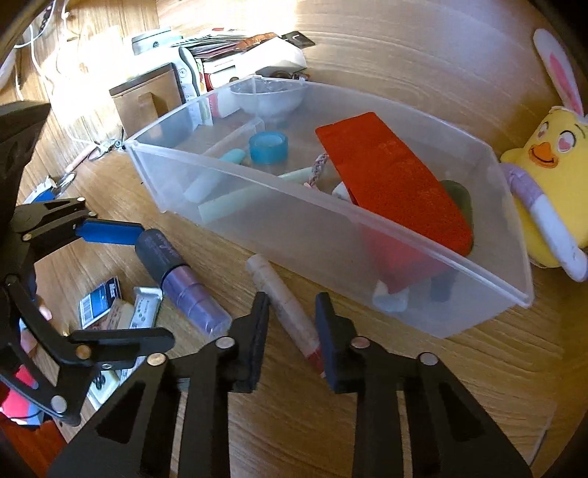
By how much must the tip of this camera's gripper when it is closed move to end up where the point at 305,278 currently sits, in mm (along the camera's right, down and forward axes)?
(9, -14, 17)

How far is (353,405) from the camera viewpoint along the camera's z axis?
9.8cm

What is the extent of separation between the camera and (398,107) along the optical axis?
6.14 inches

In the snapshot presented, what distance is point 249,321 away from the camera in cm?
9.3

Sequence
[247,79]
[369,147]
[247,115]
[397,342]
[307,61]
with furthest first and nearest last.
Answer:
1. [307,61]
2. [247,115]
3. [247,79]
4. [369,147]
5. [397,342]

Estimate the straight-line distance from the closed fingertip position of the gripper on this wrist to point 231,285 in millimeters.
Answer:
43

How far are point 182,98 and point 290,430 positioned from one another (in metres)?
0.370

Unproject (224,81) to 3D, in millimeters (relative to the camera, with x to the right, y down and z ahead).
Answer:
(-91, -227, 249)

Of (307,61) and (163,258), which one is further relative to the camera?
(307,61)

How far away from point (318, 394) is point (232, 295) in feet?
0.262

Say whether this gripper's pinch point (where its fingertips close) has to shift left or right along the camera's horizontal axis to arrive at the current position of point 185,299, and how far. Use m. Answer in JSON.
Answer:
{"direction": "left", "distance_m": 0.060}

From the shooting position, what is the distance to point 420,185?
11.3cm

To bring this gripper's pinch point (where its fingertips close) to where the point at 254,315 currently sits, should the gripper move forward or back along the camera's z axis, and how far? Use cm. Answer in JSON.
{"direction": "back", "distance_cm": 3.2}

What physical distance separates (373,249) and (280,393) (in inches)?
3.51

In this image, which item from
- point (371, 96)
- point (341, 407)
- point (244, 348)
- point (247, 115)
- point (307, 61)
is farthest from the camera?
point (307, 61)

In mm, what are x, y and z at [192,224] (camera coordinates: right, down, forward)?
(-81, -17, 177)

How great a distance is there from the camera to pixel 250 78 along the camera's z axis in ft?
0.642

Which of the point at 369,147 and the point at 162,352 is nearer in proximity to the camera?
the point at 162,352

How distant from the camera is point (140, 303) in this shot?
0.123 m

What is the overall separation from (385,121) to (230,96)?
15.3 cm

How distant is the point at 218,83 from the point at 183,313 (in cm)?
29.2

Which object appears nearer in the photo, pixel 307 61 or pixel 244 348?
pixel 244 348

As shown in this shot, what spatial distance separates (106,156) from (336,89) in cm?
37.9

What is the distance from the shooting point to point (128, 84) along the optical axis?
0.157 meters

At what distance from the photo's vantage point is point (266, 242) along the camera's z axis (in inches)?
5.22

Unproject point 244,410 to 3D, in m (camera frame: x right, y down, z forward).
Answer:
(-0.025, 0.091, 0.098)

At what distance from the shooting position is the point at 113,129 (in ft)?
1.048
